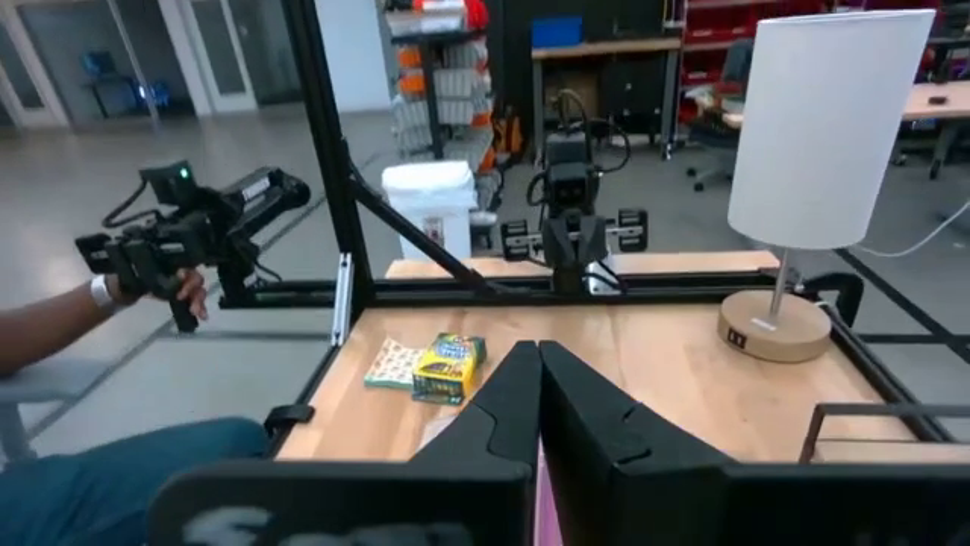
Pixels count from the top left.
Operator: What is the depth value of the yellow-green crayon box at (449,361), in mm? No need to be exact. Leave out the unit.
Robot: 664
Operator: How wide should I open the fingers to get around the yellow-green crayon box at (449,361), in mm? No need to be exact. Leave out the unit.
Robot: 77
